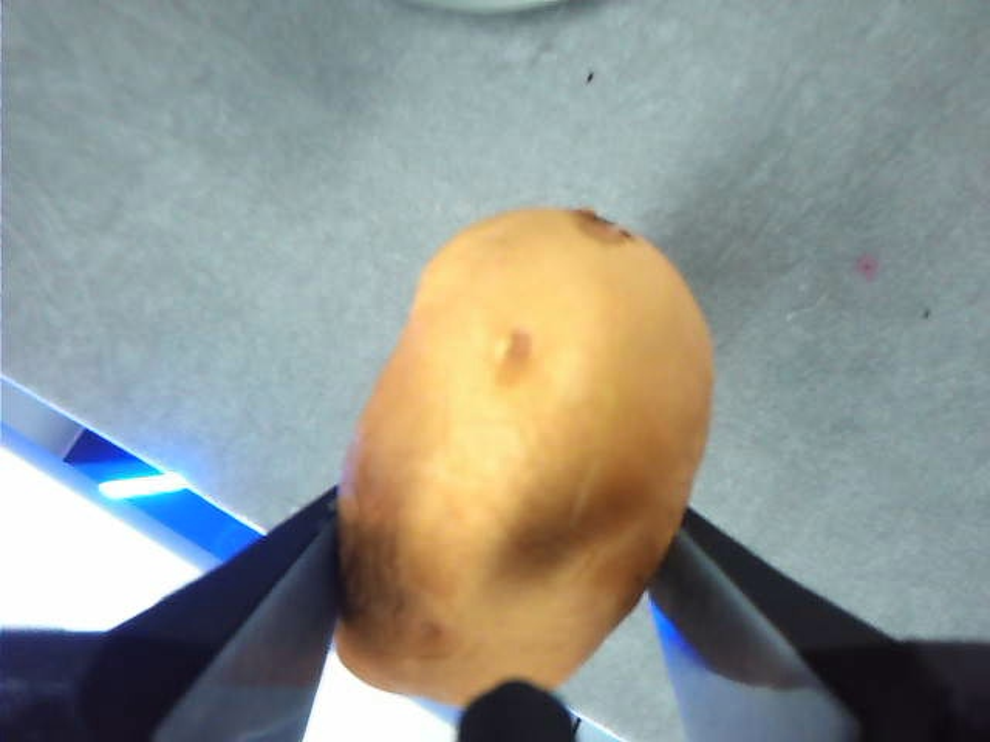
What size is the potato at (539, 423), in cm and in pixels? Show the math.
Actual size ≈ 7.5 cm
Edges: (423, 694), (623, 230)
Size in the image = √((623 - 423)² + (694 - 230)²) = 505 px
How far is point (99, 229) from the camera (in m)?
0.309
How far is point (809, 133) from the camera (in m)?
0.334
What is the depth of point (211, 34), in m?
0.313
